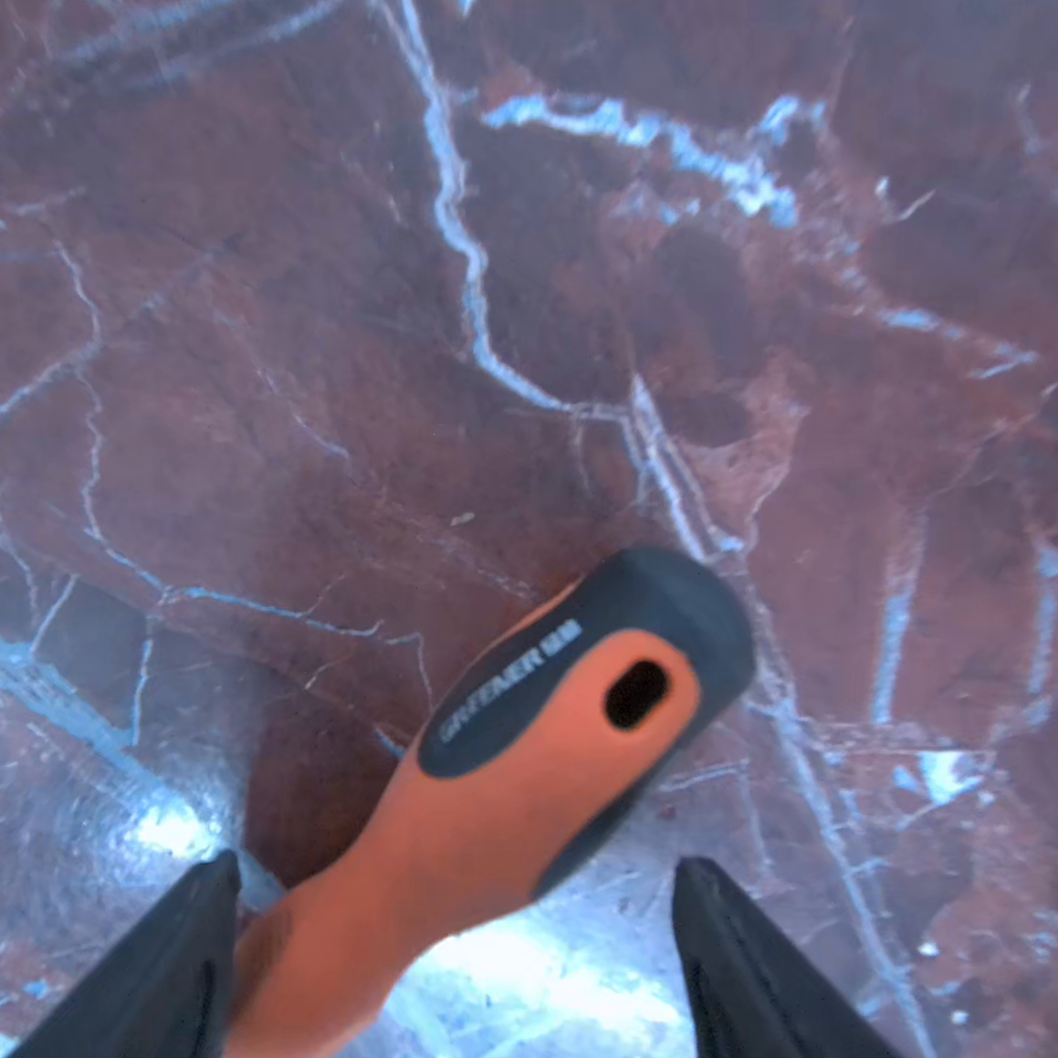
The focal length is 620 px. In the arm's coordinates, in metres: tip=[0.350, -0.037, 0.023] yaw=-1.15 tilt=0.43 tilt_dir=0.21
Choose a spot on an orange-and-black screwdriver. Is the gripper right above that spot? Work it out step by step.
Orange-and-black screwdriver: pixel (527, 787)
Spot straight below the gripper: (452, 892)
Offset right in the picture ~ 0.008 m
Offset up in the picture ~ 0.023 m
Picture right, in the arm's axes = (cos(yaw), sin(yaw)) = (cos(-1.15), sin(-1.15)) = (0.408, -0.913)
Picture up, in the arm's axes = (-sin(yaw), cos(yaw)) = (0.913, 0.408)
Move = offset right * picture right + offset up * picture up = 0.008 * (0.408, -0.913) + 0.023 * (0.913, 0.408) = (0.024, 0.002) m
New position = tip + move = (0.350, -0.037) + (0.024, 0.002) = (0.374, -0.035) m
Length of the move = sqrt(0.024**2 + 0.002**2) = 0.024 m
Lined up (within 0.02 m)? 0.024 >= 0.02, so no
